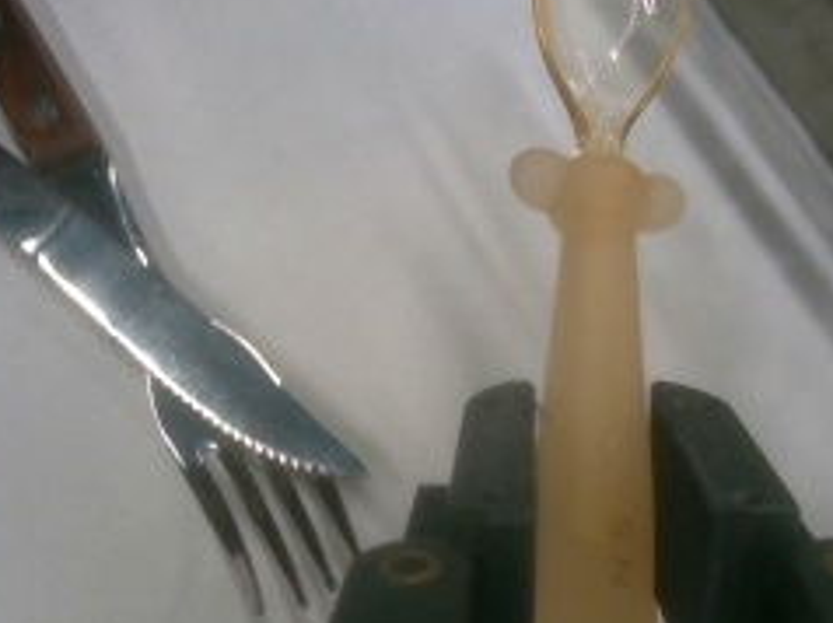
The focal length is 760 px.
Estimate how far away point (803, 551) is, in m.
0.070
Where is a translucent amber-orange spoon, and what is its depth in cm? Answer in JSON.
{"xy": [600, 68], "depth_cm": 10.4}
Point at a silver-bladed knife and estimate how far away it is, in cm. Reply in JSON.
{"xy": [183, 348], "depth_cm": 14.9}
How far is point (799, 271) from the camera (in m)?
0.163
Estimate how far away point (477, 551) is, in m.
0.070
